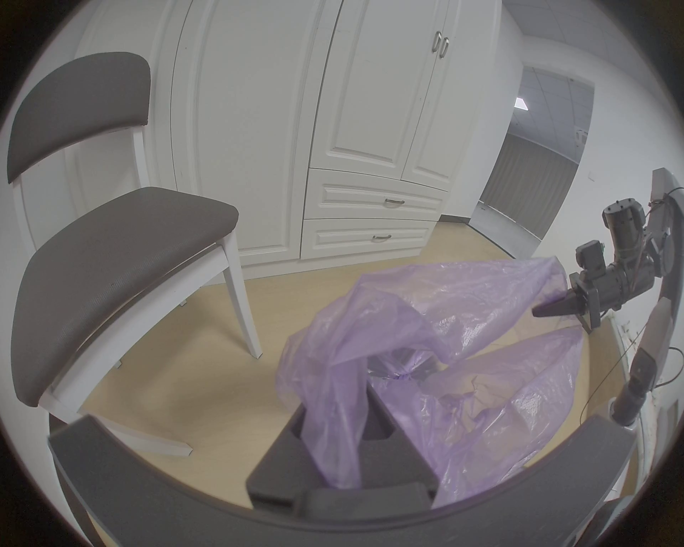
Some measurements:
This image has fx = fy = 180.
Weighing point x=212, y=218 against point x=489, y=255 for camera distance, the nearer is point x=212, y=218.
The estimated distance from point x=333, y=201 to point x=489, y=255 is one hundred seventy-five centimetres.
From the viewpoint of this photo, point x=333, y=201 is sixty-five centimetres away.
Of the two, point x=343, y=171 and point x=454, y=144, the farther is point x=454, y=144.
Point x=330, y=287 is at a depth of seventy-nine centimetres.
Point x=375, y=210 is at a depth of seventy-five centimetres.
